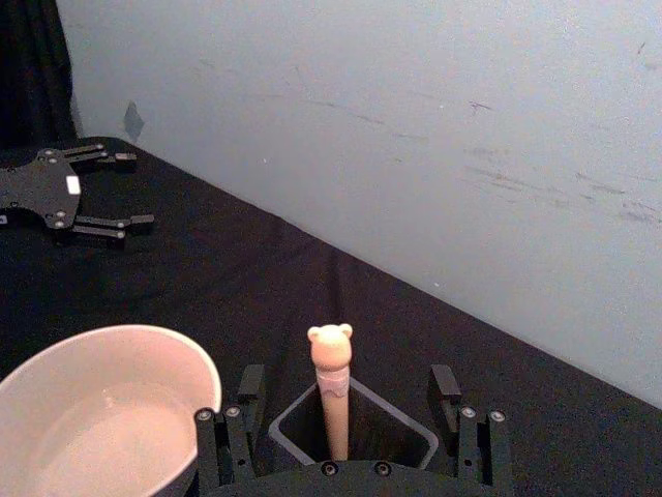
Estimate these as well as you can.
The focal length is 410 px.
The distance from the camera to the stirring spoon @ <333, 398> is 0.197m.
Pixel <488, 311> has a depth from the camera of 0.463m.
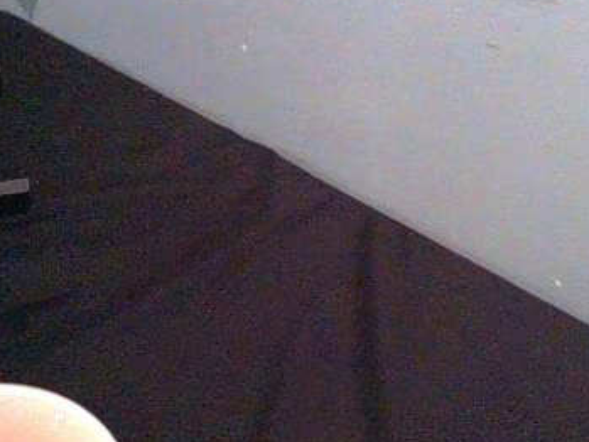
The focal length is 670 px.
The distance from the camera to pixel <191, 323> is 0.400m.
Pixel <551, 270> has a depth from the camera of 0.428m.
